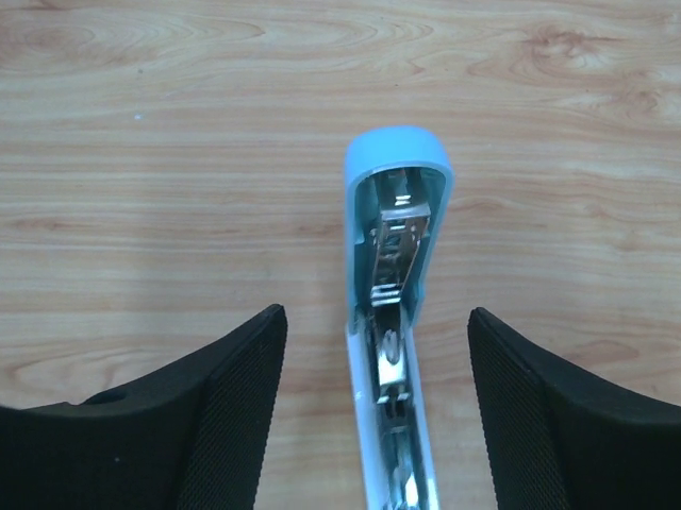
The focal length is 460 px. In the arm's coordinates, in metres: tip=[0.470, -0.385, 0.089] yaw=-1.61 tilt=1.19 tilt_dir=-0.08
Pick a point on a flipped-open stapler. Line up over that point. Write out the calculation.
Flipped-open stapler: at (389, 307)
Going straight down, the gripper lands at: (368, 331)
Offset right in the image ≈ 0.008 m
Offset up in the image ≈ 0.008 m
Image right, in the arm's axes = (cos(yaw), sin(yaw)) = (cos(-1.61), sin(-1.61)) = (-0.039, -0.999)
Image up, in the arm's axes = (-sin(yaw), cos(yaw)) = (0.999, -0.039)
Move = offset right * image right + offset up * image up = 0.008 * (-0.039, -0.999) + 0.008 * (0.999, -0.039) = (0.008, -0.008) m
Target = tip + move = (0.470, -0.385) + (0.008, -0.008) = (0.478, -0.393) m
Distance to move = sqrt(0.008^2 + (-0.008)^2) = 0.011 m
Already lined up (within 0.02 m)? 0.011 < 0.02, so yes
